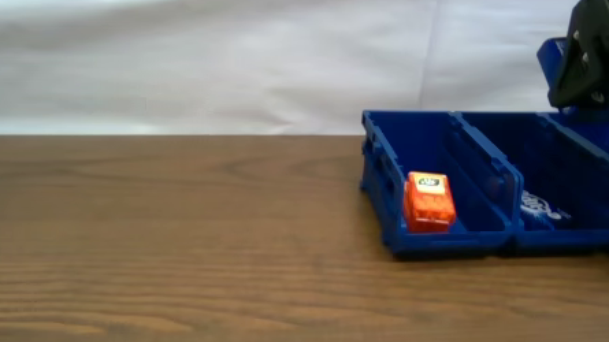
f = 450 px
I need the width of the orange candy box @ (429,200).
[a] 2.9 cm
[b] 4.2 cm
[b]

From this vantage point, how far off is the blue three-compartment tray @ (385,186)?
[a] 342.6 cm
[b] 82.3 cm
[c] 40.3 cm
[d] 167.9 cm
[c]

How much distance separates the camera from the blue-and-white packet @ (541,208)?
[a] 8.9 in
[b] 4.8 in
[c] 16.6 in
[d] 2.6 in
[c]

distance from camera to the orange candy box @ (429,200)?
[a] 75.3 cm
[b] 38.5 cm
[b]

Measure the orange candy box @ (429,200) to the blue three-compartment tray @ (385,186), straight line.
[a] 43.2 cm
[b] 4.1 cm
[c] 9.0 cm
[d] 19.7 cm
[b]

